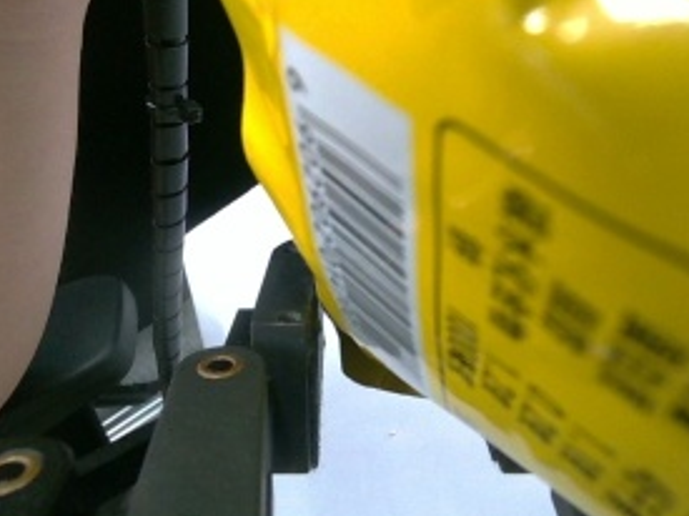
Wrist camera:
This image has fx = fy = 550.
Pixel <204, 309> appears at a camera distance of 34.3cm.
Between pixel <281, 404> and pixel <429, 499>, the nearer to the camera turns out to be pixel <281, 404>.
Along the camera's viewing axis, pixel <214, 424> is 7.1cm out.
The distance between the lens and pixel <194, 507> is 6.0cm.
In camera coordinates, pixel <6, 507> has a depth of 6.1cm.
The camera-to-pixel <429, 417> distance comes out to 22.8cm.
